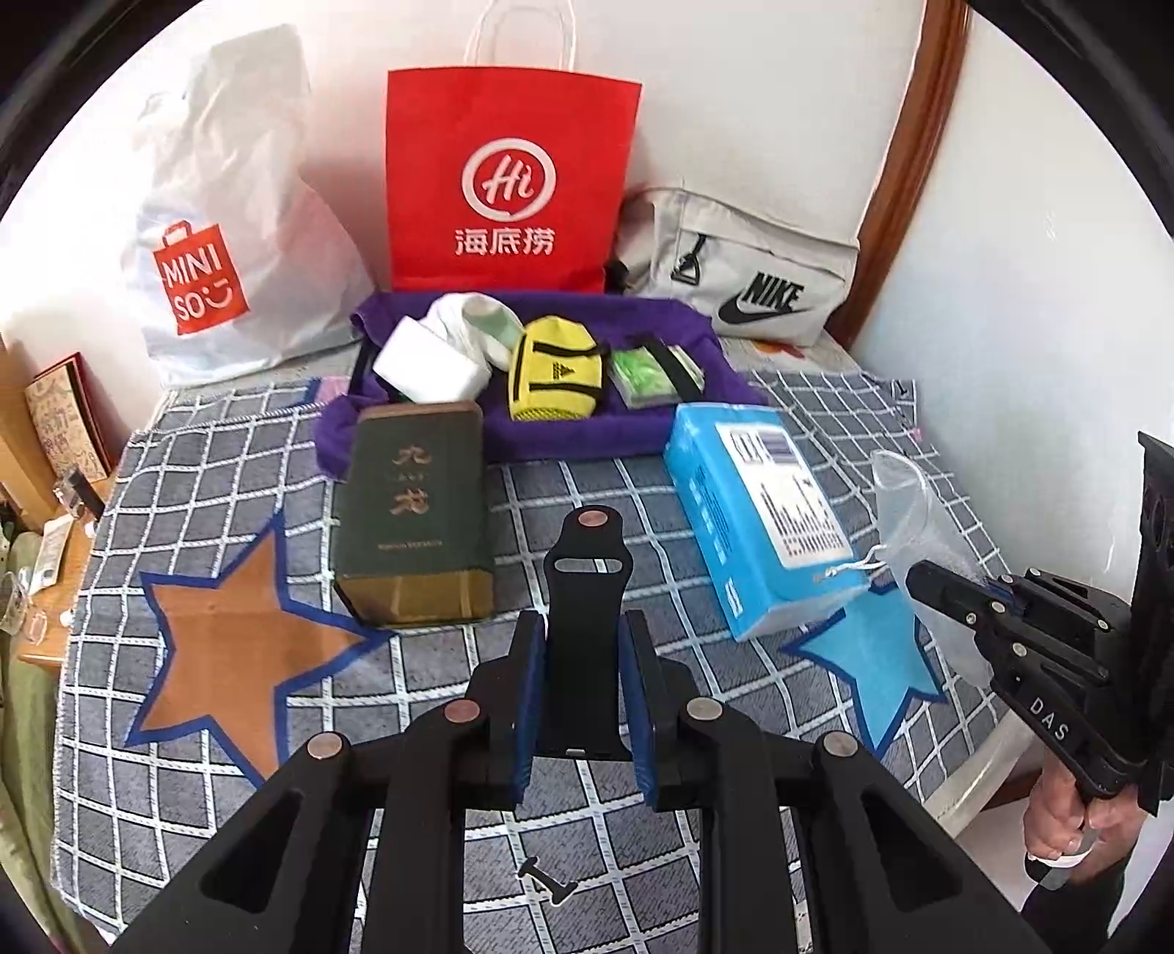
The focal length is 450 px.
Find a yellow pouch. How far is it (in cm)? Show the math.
Pixel: (555, 375)
Opposite edges: (508, 368), (607, 368)
Size in pixels = 607 − 508 = 99 px
Actual size ≈ 8.2 cm
Depth = focal length × actual size ÷ size in pixels = 450 × 8.2 ÷ 99 = 37.3 cm
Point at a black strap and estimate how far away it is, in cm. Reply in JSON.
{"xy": [588, 579], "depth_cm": 13.1}
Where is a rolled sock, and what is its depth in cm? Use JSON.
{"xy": [478, 315], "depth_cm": 34.2}
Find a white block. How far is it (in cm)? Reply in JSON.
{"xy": [430, 364], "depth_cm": 30.5}
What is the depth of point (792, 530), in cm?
25.0
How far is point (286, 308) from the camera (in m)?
0.299
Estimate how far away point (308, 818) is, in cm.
4.8
